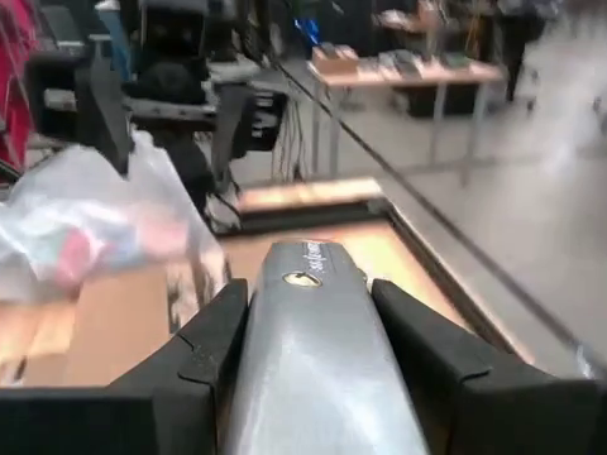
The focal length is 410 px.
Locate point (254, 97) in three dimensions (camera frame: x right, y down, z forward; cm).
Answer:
(-3.7, -9.7, 30.4)

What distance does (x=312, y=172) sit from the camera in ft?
9.486

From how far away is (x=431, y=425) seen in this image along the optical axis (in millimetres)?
71

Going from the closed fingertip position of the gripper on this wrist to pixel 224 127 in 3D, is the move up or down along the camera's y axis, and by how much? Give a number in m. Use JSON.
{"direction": "up", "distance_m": 0.089}

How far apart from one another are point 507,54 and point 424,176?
181.7 centimetres

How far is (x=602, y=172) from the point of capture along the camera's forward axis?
316.6 centimetres

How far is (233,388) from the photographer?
0.237 feet

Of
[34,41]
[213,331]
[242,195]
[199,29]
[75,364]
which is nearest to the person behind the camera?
[213,331]

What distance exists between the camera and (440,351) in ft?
0.224

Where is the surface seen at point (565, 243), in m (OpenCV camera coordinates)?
(1.436, 0.087, 2.369)

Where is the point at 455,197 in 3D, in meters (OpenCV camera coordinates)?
(1.005, -0.198, 2.820)

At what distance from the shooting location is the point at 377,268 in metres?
0.676

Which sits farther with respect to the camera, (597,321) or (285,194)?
(597,321)

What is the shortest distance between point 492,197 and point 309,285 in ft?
9.853

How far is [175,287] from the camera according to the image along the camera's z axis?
458mm

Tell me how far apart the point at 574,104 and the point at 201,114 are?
17.262ft

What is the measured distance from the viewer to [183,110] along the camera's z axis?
0.302 m

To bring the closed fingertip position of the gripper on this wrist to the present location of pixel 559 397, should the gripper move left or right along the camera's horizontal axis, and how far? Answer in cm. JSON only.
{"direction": "right", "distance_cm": 2.5}

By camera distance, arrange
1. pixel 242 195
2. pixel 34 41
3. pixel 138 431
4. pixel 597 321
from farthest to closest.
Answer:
pixel 34 41
pixel 597 321
pixel 242 195
pixel 138 431

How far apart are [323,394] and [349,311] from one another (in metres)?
0.023

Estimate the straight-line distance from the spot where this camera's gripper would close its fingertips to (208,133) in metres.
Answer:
0.243

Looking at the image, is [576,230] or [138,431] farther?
[576,230]

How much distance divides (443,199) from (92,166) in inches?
99.64

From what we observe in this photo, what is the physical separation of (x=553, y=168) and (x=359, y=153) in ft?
4.701

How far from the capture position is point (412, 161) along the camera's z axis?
3348mm

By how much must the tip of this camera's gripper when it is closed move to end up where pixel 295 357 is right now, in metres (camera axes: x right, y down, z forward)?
(-0.003, 0.004, -0.039)

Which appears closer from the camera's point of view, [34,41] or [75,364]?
[75,364]
